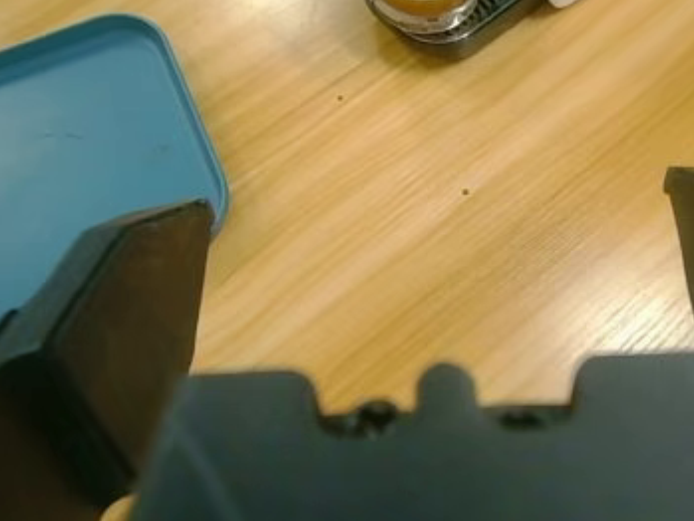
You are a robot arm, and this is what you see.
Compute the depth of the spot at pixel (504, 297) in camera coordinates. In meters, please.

The spot at pixel (504, 297) sits about 0.308 meters away.

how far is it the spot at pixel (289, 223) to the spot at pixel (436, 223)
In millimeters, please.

About 82 millimeters.

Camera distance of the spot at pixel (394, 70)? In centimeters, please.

Depth: 36.3 centimeters.

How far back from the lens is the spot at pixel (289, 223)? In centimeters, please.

The spot at pixel (289, 223) sits about 33.8 centimeters away.

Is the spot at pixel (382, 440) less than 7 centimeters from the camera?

Yes

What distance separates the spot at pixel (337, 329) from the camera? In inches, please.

Approximately 12.4 inches.

